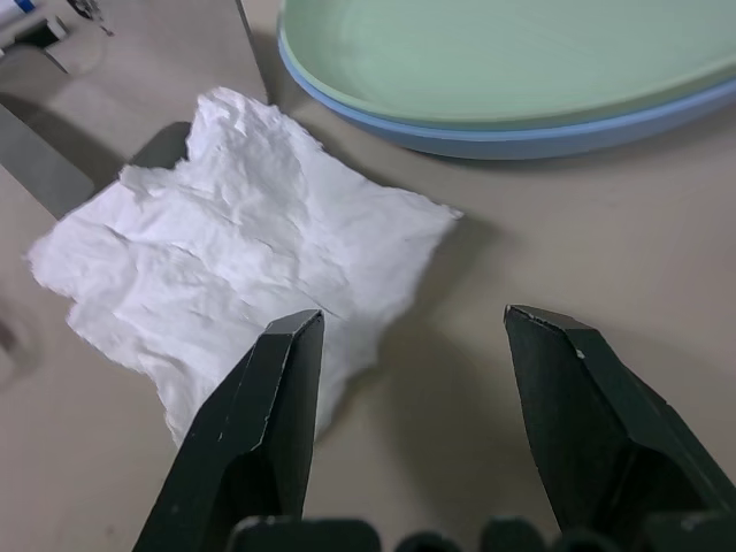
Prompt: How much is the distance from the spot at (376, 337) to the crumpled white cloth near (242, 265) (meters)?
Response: 0.047

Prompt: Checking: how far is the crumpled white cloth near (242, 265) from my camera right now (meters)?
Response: 0.137

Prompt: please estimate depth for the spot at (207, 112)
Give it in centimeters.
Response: 16.2

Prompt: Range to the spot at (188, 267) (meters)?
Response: 0.137

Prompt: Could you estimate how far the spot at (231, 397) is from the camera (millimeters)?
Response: 68

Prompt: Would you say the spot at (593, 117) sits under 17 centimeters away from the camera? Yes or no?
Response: yes

